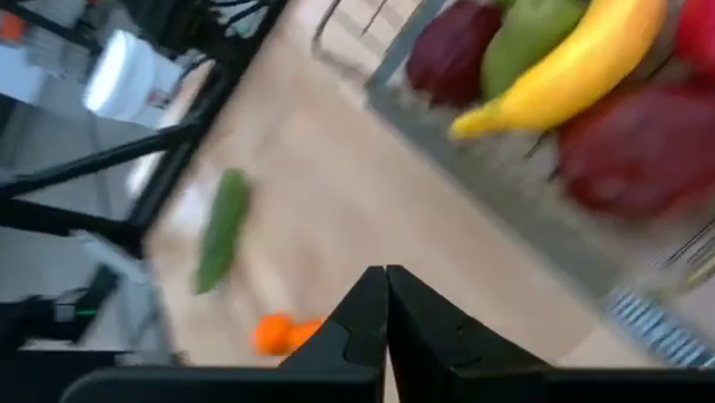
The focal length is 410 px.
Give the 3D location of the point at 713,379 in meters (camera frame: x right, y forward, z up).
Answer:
(0.030, 0.035, -0.015)

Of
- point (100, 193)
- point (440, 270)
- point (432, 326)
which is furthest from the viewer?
point (100, 193)

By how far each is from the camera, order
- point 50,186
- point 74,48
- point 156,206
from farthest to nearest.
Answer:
point 74,48
point 156,206
point 50,186

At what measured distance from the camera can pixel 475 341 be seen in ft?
0.213

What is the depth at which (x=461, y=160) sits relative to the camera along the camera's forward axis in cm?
34.7

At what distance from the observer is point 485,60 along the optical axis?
29.4cm

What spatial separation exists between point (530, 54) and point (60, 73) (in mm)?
2667

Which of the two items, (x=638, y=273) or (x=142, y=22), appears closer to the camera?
(x=638, y=273)

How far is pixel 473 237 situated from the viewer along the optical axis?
0.324m

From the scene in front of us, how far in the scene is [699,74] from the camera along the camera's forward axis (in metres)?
0.210

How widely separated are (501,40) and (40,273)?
4824 millimetres

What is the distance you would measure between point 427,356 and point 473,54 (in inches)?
11.12

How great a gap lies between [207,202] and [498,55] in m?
0.462

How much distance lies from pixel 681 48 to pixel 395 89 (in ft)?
0.782

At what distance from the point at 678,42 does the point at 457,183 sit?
164 mm

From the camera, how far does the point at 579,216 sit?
27.9 cm

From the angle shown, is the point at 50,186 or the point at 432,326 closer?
the point at 432,326

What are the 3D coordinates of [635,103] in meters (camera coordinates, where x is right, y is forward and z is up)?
(0.139, 0.210, 0.049)

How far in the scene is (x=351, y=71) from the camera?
1.534 ft

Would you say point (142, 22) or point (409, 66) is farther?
point (142, 22)

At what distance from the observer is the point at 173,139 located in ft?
2.059

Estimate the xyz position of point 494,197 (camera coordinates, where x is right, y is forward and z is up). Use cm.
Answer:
(10.6, 32.1, 0.3)

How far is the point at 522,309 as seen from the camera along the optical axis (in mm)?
286
